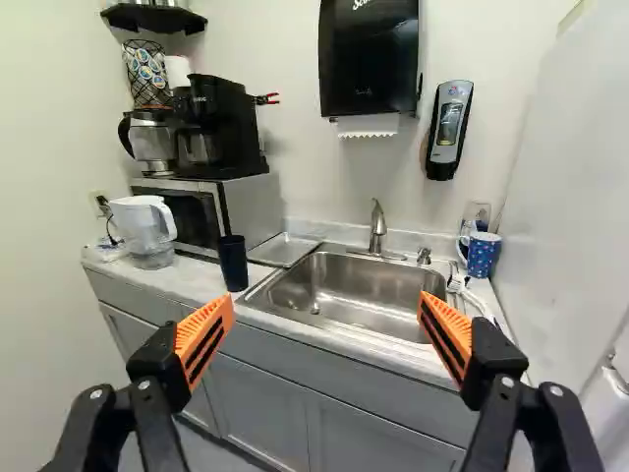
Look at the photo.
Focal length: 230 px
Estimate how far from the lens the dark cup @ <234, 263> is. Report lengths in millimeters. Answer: approximately 722 mm
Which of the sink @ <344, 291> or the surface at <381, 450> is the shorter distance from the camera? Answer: the surface at <381, 450>
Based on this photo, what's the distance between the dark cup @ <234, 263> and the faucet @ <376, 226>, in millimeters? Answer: approximately 538 mm
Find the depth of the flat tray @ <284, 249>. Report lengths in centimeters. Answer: approximately 99.5 cm
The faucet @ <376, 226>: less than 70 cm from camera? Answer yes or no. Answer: no
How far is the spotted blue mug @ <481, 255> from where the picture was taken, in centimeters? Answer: approximately 75.0 cm
